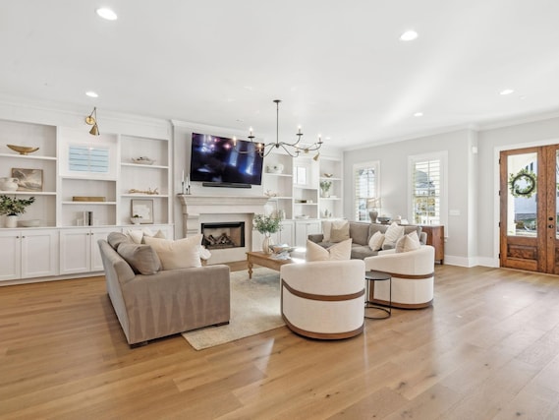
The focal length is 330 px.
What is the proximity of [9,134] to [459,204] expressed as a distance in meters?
7.90

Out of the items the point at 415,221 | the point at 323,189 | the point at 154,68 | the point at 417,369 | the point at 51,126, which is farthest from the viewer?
the point at 323,189

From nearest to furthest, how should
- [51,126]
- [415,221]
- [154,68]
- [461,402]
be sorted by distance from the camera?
[461,402] < [154,68] < [51,126] < [415,221]

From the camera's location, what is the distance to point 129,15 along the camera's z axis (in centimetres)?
279

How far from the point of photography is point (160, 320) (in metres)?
2.96

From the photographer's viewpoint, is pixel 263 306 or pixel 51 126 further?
pixel 51 126

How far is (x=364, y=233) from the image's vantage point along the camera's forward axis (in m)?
6.25

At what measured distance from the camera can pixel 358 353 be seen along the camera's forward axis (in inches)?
105

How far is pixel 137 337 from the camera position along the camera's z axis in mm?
2853

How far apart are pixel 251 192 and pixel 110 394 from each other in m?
5.34

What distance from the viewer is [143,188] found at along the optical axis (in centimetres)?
629

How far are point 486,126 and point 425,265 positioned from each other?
4040mm

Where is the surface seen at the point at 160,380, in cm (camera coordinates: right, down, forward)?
(-83, 119, 233)

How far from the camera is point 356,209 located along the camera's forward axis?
8629 millimetres

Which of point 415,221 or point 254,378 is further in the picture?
point 415,221

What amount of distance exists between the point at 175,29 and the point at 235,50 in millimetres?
619

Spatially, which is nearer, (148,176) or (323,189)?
(148,176)

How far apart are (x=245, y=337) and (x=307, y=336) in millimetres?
577

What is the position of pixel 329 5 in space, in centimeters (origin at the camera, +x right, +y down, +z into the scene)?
(40, -162, 259)

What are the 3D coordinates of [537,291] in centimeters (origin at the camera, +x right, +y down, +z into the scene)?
(361, 114, 447)

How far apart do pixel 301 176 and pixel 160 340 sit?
6042 millimetres

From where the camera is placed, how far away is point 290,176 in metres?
7.90
